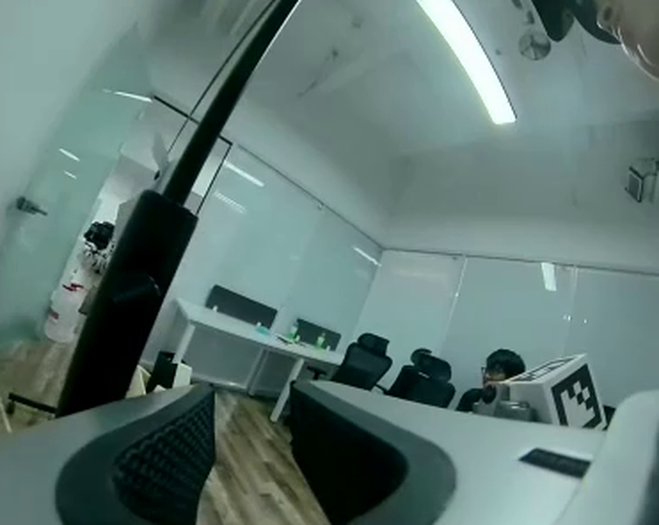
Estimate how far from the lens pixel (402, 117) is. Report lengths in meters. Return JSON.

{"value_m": 2.87}

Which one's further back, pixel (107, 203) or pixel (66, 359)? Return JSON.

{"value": "pixel (107, 203)"}

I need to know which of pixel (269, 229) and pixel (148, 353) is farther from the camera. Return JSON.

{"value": "pixel (269, 229)"}

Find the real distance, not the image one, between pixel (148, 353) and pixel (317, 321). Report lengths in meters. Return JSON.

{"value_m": 1.80}

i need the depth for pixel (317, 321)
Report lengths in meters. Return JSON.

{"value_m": 3.02}

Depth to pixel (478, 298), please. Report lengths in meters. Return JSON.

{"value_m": 2.63}

